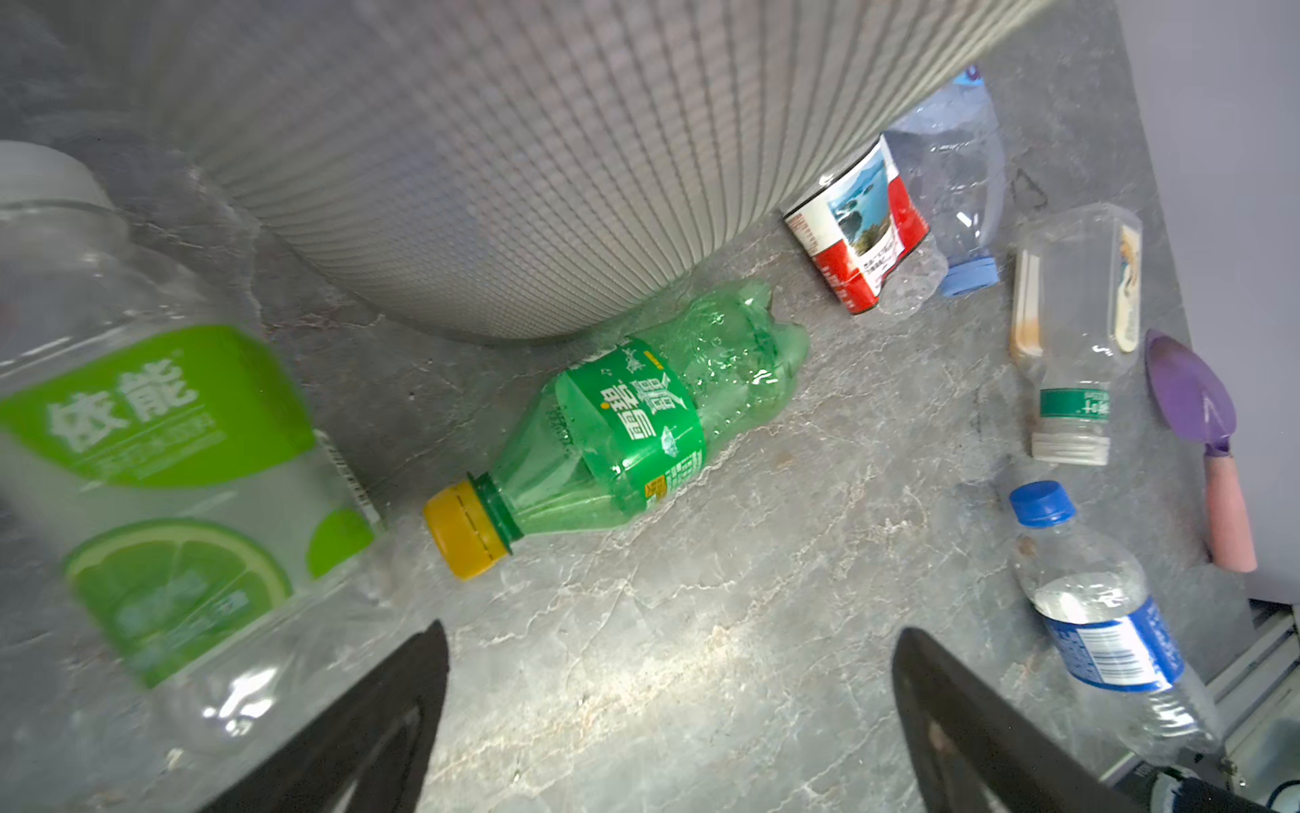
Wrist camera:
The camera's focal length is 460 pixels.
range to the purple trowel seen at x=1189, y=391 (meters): 0.401
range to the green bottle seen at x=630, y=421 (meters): 0.156
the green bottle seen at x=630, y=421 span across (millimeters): 55
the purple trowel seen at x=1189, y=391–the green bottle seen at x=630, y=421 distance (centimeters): 53.8
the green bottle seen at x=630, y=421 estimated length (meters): 0.155
